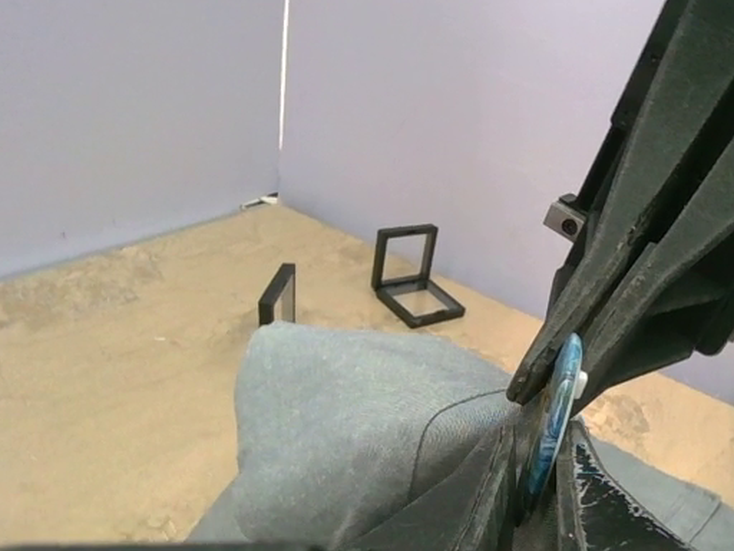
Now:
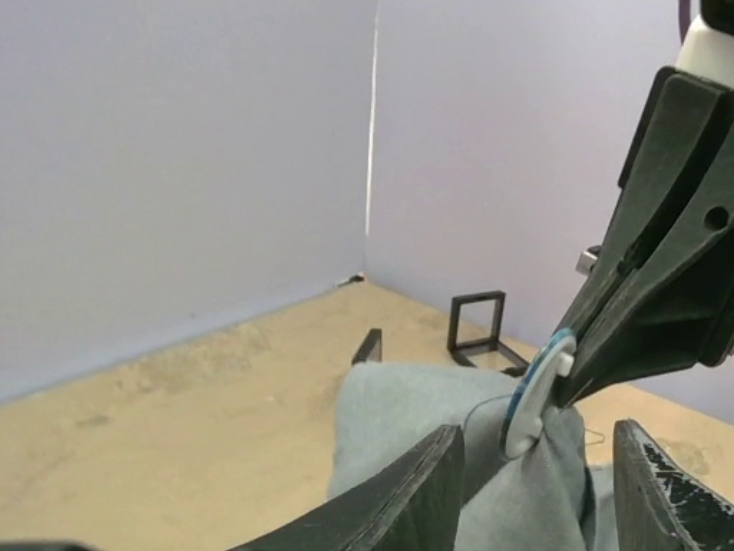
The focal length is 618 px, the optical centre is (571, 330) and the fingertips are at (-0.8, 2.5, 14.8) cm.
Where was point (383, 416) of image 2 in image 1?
[302, 408]
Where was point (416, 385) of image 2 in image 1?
[344, 367]
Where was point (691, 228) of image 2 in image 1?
[724, 192]
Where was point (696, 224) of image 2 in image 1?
[730, 186]
